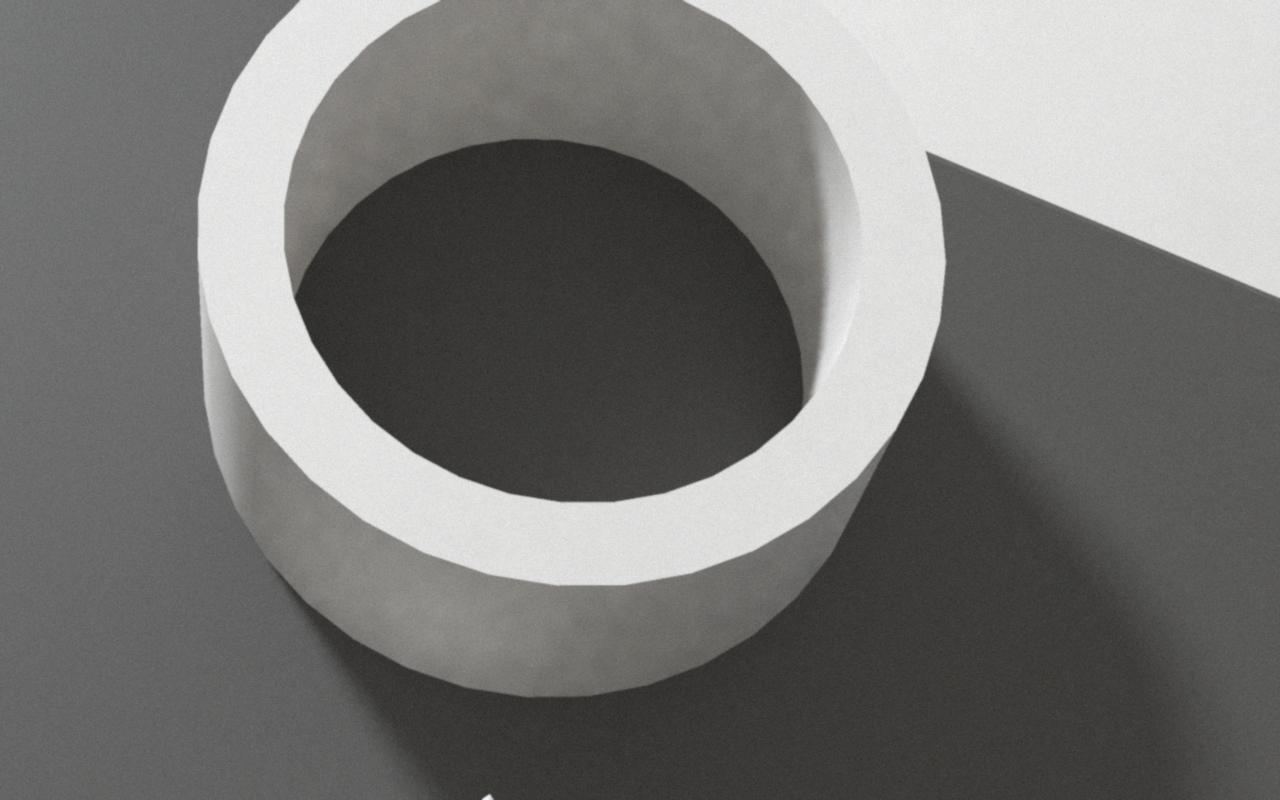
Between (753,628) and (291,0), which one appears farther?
(291,0)

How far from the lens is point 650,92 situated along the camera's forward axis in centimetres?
43.7

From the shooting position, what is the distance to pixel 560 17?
1.384ft

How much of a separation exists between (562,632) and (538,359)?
59mm

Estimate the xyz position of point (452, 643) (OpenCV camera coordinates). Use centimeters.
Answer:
(-2.5, 3.3, 40.7)

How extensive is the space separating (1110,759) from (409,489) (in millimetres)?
114

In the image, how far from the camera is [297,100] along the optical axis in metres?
0.400

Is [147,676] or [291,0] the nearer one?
[147,676]

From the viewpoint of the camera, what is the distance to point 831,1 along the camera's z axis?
49.69 inches

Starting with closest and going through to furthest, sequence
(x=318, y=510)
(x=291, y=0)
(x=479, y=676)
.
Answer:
(x=318, y=510) < (x=479, y=676) < (x=291, y=0)

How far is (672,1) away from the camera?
41.3 centimetres

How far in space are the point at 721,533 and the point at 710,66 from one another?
7.5cm

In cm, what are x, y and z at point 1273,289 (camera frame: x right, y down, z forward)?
(25.7, -4.5, 123.5)

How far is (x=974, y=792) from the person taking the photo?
0.425 m

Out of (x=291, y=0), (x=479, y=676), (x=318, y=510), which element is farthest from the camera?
(x=291, y=0)

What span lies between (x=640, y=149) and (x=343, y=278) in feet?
0.159

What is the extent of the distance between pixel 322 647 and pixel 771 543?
7.3 cm

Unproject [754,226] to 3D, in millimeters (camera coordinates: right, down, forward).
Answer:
(17, -26, 449)

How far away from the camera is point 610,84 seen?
0.438 meters

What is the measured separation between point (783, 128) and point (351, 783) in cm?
10.8

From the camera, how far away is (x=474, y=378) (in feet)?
1.443

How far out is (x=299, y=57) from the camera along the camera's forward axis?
1.320ft
